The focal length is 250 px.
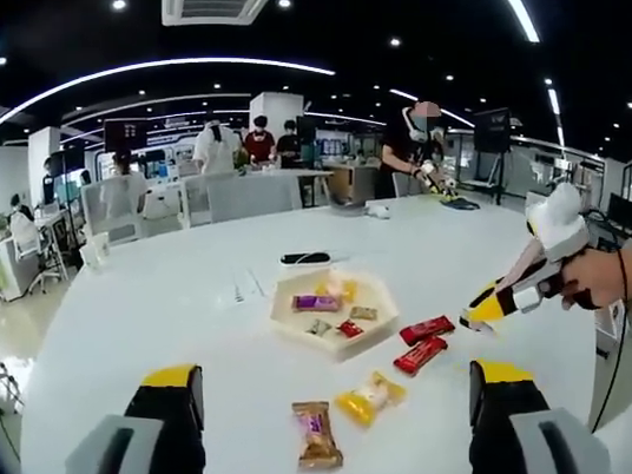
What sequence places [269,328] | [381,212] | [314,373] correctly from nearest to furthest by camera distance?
[314,373] → [269,328] → [381,212]

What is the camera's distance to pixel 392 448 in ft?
0.584

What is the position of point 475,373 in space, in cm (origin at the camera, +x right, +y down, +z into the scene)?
(7.3, 6.3, 8.5)

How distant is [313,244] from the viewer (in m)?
0.739

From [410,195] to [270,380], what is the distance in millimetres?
1612

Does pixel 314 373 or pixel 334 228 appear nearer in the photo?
pixel 314 373

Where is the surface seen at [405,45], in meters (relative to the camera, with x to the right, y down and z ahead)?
(1.337, -3.078, 2.906)

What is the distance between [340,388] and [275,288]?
21.6cm

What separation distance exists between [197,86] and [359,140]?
3.975 meters

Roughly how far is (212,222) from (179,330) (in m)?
0.718

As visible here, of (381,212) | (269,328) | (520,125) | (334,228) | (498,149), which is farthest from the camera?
(520,125)

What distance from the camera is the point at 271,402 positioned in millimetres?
245

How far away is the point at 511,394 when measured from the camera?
56mm

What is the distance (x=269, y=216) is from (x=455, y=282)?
0.786 m

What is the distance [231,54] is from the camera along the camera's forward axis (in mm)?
3055

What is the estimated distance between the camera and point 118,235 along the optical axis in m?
1.515

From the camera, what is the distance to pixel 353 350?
331mm

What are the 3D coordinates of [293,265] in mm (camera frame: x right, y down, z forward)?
(-55, 68, 585)

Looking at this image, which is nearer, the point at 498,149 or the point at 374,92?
the point at 498,149

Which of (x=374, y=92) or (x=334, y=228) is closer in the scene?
(x=334, y=228)

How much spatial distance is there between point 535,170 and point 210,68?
305.11 inches

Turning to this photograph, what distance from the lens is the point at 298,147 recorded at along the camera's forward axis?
4075 millimetres

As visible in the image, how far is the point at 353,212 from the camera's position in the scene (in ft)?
3.431
